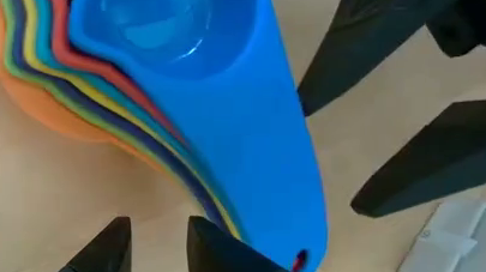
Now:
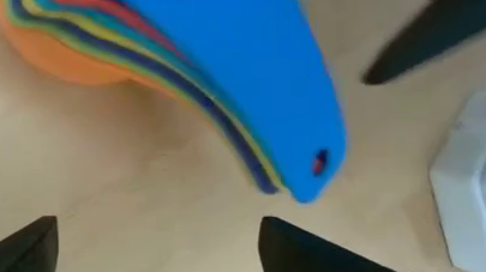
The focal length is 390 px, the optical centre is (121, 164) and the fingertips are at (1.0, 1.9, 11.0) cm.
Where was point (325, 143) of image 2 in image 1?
[307, 244]
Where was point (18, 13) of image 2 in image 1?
[16, 62]
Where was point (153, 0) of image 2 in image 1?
[160, 80]
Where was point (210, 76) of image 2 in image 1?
[204, 161]
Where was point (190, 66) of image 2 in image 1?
[184, 147]
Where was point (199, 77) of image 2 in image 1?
[192, 159]
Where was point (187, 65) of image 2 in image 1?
[181, 145]
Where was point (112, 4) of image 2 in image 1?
[118, 76]
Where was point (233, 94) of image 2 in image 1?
[221, 184]
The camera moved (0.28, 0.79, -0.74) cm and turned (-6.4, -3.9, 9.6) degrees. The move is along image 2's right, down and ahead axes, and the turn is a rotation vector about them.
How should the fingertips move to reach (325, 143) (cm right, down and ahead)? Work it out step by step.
Match in image 1: (307, 244)
Lens distortion: small
With the camera's turn undone = (307, 244) rotated by (6.4, 3.9, -9.6) degrees = (346, 167)
Shift in y = 167 − 143 = 24 px
Pixels from centre = 167 − 164 = 3 px
Depth = (focal length × move down − pixels from centre × move ahead) ÷ shift = (390 × 0.79 − 3 × (-0.74)) ÷ 24 = (308.1 − (-2.22)) ÷ 24 = 310.32 ÷ 24 = 12.9 cm
Right of the camera = (x − centre x) × depth ÷ focal length = (325 − 121) × 12.9 ÷ 390 = 6.7 cm
Down from the camera = (y − centre y) × depth ÷ focal length = (143 − 164) × 12.9 ÷ 390 = -0.7 cm
From the fingertips = (right, down, depth) − fingertips = (6.7, -0.7, 12.9) − (1.0, 1.9, 11.0) = (5.7, -2.6, 1.9) cm
Would the fingertips close on that exact spot? no
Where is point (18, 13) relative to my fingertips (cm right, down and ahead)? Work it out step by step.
Match in image 1: (16, 62)
Lens distortion: small
With the camera's turn undone = (16, 62) rotated by (6.4, 3.9, -9.6) degrees = (22, 34)
Shift in y = 34 − 13 = 21 px
Pixels from centre = 34 − 164 = -130 px
Depth = (focal length × move down − pixels from centre × move ahead) ÷ shift = (390 × 0.79 − (-130) × (-0.74)) ÷ 21 = (308.1 − 96.2) ÷ 21 = 211.9 ÷ 21 = 10.1 cm
Right of the camera = (x − centre x) × depth ÷ focal length = (18 − 121) × 10.1 ÷ 390 = -2.7 cm
Down from the camera = (y − centre y) × depth ÷ focal length = (13 − 164) × 10.1 ÷ 390 = -3.9 cm
From the fingertips = (right, down, depth) − fingertips = (-2.7, -3.9, 10.1) − (1.0, 1.9, 11.0) = (-3.7, -5.8, -0.9) cm
Would the fingertips close on that exact spot? no
